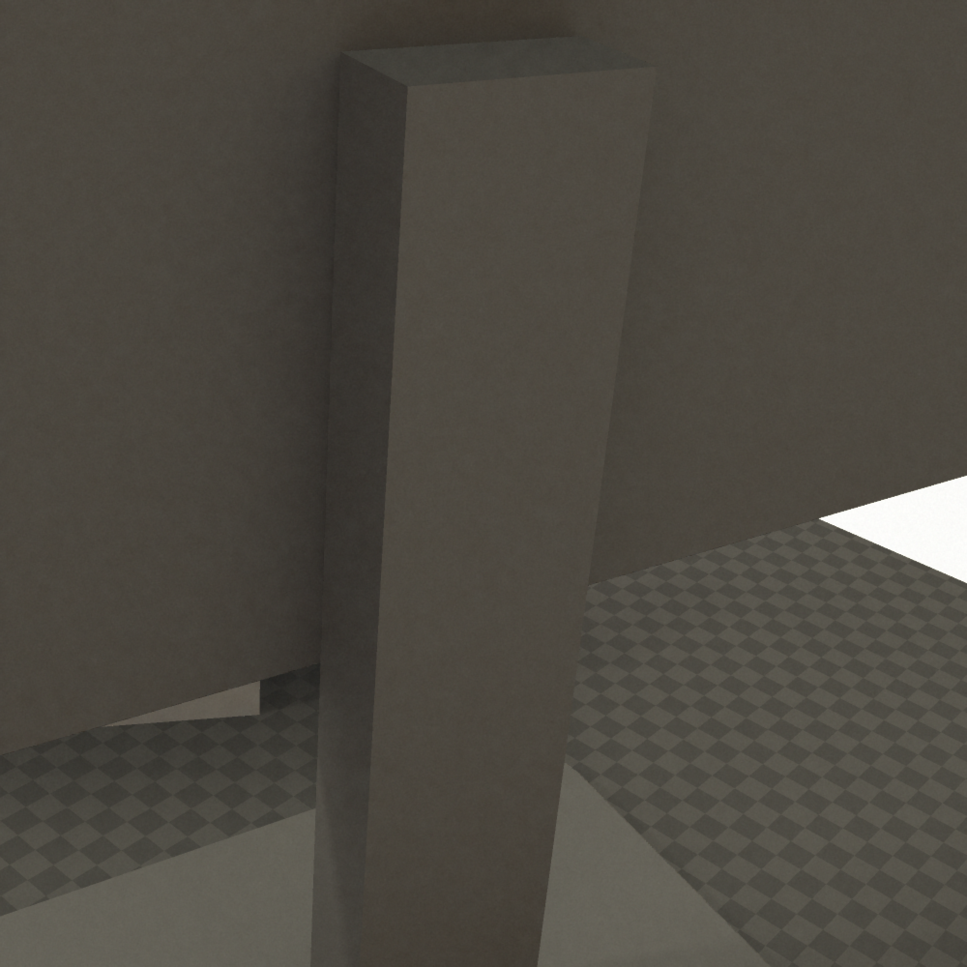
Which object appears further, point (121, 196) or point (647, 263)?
point (647, 263)

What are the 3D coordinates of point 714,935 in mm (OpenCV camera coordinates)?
(70, 138, 463)

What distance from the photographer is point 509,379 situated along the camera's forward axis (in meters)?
0.306

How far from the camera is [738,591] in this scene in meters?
0.655

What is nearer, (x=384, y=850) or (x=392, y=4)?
(x=392, y=4)

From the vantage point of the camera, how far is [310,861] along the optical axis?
47.7 cm

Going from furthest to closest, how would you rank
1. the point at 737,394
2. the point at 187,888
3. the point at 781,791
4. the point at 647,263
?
the point at 781,791 → the point at 187,888 → the point at 737,394 → the point at 647,263

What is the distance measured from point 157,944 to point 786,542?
361mm

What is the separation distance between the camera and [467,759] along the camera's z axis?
1.157 ft

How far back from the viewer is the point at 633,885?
47.9cm

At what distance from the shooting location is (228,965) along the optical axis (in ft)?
1.436

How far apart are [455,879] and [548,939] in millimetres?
98

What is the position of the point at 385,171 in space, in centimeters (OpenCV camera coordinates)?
(-1.8, -5.7, 27.6)

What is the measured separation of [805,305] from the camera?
385mm

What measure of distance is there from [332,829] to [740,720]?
0.250 m

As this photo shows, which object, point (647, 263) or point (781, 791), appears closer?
point (647, 263)

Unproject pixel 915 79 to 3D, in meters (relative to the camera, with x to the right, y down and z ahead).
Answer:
(0.105, -0.098, 0.369)

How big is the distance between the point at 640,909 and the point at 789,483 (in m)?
0.147

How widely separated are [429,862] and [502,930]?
4.2 centimetres

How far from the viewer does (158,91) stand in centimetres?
26.7

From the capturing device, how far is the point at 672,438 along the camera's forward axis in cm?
38.1

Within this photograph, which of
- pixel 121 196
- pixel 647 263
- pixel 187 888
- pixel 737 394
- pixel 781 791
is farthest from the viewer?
pixel 781 791

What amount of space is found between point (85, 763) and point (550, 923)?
6.84 inches
